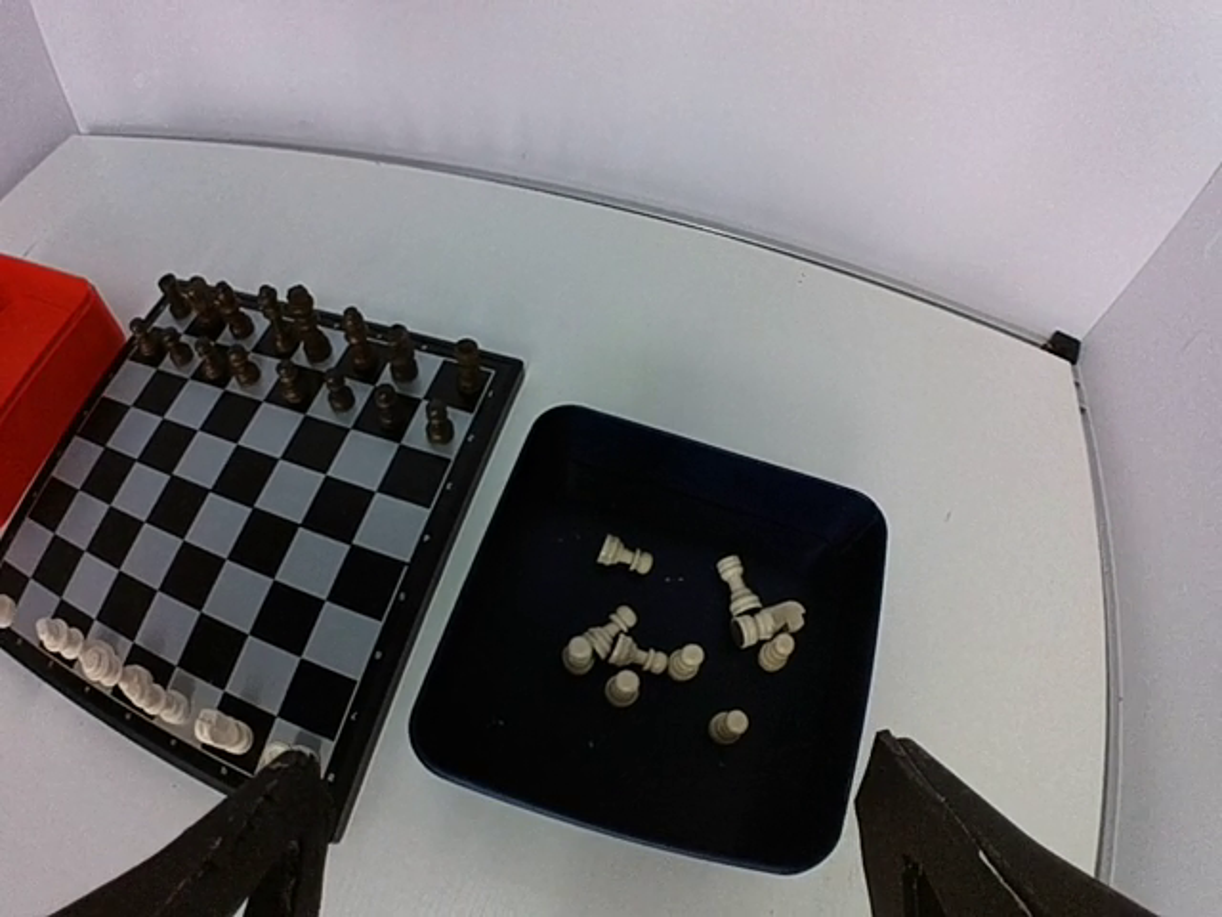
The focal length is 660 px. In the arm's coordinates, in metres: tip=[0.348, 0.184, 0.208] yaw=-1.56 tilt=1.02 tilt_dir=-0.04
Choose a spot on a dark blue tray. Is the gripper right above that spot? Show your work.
Dark blue tray: pixel (527, 734)
Going straight down, the gripper lands at: (564, 814)
Gap right in the picture ~ -0.016 m
Gap up in the picture ~ 0.039 m
Picture right, in the arm's axes = (cos(yaw), sin(yaw)) = (cos(-1.56), sin(-1.56)) = (0.011, -1.000)
Picture up, in the arm's axes = (-sin(yaw), cos(yaw)) = (1.000, 0.011)
Move = gap right * picture right + gap up * picture up = -0.016 * (0.011, -1.000) + 0.039 * (1.000, 0.011) = (0.039, 0.016) m
Goal = tip + move = (0.348, 0.184) + (0.039, 0.016) = (0.387, 0.200) m
Distance to move = sqrt(0.039**2 + 0.016**2) = 0.042 m
Lined up (within 0.02 m)? 0.042 >= 0.02, so no
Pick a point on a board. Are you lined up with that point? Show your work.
Board: pixel (249, 539)
Going straight down, the gripper lands at: (564, 814)
Gap right in the picture ~ -0.169 m
Gap up in the picture ~ 0.128 m
Picture right, in the arm's axes = (cos(yaw), sin(yaw)) = (cos(-1.56), sin(-1.56)) = (0.011, -1.000)
Picture up, in the arm's axes = (-sin(yaw), cos(yaw)) = (1.000, 0.011)
Move = gap right * picture right + gap up * picture up = -0.169 * (0.011, -1.000) + 0.128 * (1.000, 0.011) = (0.126, 0.170) m
Goal = tip + move = (0.348, 0.184) + (0.126, 0.170) = (0.474, 0.354) m
Distance to move = sqrt(0.126**2 + 0.170**2) = 0.212 m
Lined up (within 0.02 m)? 0.212 >= 0.02, so no
